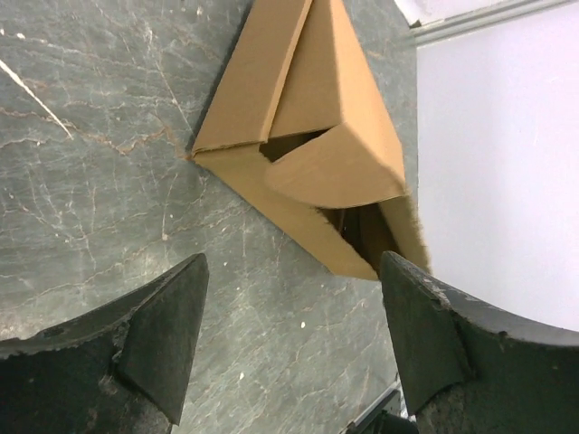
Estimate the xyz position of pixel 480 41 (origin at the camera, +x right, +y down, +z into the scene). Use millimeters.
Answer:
(404, -382, 760)

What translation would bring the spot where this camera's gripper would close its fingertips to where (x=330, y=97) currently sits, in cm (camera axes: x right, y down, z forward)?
(2.3, -8.8, 5.5)

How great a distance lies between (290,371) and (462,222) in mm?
564

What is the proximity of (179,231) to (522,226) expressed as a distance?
702 mm

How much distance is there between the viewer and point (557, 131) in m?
0.68

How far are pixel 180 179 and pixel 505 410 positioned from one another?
8.87 inches

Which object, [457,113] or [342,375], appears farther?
[457,113]

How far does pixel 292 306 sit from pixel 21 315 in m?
0.23

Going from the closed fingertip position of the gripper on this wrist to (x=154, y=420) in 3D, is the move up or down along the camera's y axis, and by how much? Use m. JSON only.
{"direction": "down", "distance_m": 0.035}

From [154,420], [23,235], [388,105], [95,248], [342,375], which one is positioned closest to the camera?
[154,420]

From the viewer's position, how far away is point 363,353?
1.652 ft

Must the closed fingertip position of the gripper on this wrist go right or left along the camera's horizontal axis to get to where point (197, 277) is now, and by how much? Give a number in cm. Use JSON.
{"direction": "left", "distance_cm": 3.5}

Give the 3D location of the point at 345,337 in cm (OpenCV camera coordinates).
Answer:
(6.5, 15.7, 45.6)

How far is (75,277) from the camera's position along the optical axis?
0.19m

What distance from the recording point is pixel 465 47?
77.7cm

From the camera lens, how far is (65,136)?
0.18 m

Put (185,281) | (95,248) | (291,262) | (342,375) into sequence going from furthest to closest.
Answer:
(342,375)
(291,262)
(95,248)
(185,281)

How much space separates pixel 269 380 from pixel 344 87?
0.848ft

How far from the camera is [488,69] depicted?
29.48 inches

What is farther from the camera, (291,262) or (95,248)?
(291,262)

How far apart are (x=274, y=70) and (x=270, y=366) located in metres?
0.25

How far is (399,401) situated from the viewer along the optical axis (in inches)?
23.31

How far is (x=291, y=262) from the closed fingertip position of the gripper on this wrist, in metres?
0.21

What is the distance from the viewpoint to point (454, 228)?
30.13 inches

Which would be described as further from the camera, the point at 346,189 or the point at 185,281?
the point at 346,189

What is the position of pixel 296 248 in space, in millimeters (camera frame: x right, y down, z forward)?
(1, 33, 365)

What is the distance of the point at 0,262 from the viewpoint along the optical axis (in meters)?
0.16
